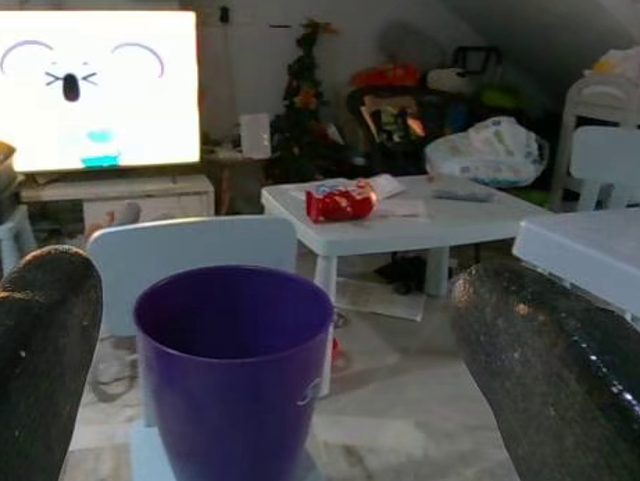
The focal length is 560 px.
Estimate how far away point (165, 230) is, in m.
0.94
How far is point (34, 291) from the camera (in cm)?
7.8
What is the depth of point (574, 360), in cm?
7.1
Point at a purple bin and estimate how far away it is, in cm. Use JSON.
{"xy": [231, 337], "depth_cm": 90.6}
